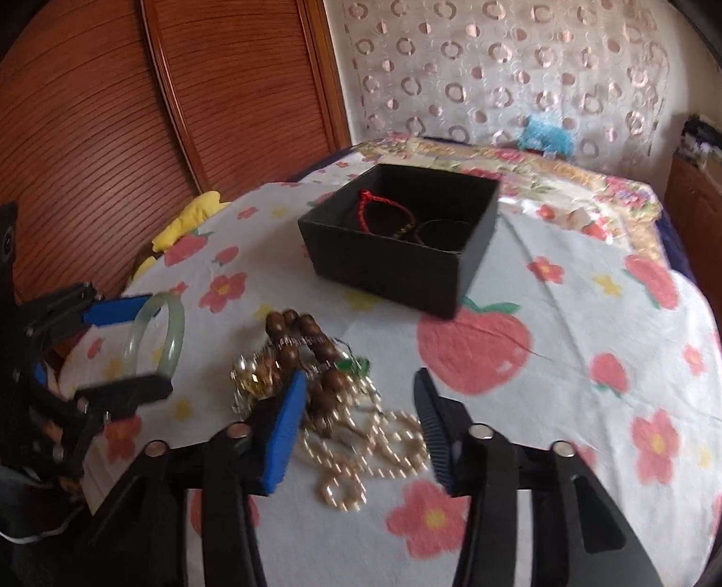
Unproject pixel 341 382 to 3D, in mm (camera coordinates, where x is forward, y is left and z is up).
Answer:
(141, 10, -45)

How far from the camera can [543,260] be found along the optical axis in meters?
0.220

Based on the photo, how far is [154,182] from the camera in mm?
665

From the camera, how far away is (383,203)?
291mm

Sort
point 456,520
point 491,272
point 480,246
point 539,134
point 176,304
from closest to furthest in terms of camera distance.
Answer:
point 456,520 < point 176,304 < point 480,246 < point 491,272 < point 539,134

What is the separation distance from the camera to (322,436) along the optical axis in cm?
13.8

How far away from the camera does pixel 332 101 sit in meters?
1.149

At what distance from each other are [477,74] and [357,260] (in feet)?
6.425

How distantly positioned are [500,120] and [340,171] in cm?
132.0

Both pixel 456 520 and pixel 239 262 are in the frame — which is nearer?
pixel 456 520

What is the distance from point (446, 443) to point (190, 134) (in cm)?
97.9

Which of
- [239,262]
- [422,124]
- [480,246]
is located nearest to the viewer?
[480,246]

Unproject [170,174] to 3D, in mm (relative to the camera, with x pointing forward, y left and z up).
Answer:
(702, 590, 377)

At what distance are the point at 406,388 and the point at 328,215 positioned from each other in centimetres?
15.3

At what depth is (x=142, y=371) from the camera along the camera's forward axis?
0.660 ft

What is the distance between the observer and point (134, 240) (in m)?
0.661

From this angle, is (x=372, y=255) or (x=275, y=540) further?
(x=372, y=255)

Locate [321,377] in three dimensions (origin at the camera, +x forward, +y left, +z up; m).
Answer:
(0.145, 0.020, -0.043)

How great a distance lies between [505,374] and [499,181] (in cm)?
16.1

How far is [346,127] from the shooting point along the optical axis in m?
2.083

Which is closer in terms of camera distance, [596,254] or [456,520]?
[456,520]

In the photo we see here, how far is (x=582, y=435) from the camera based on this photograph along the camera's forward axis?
11.4 cm

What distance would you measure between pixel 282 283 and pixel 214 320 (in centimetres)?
7.1
